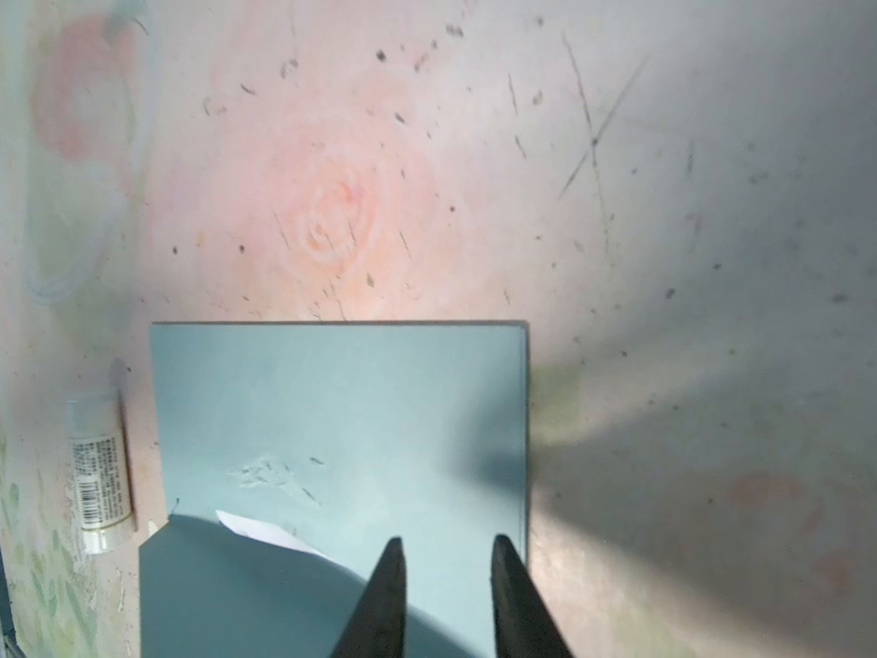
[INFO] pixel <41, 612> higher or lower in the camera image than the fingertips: Lower.
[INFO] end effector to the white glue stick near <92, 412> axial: 12.9 centimetres.
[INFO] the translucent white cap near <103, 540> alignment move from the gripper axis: Left 21.6 centimetres / down 12.3 centimetres.
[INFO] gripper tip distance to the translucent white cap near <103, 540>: 26.8 centimetres.
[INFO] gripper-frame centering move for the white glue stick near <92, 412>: Left 21.6 centimetres / down 5.1 centimetres.
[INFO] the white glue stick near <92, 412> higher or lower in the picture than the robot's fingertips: Higher.
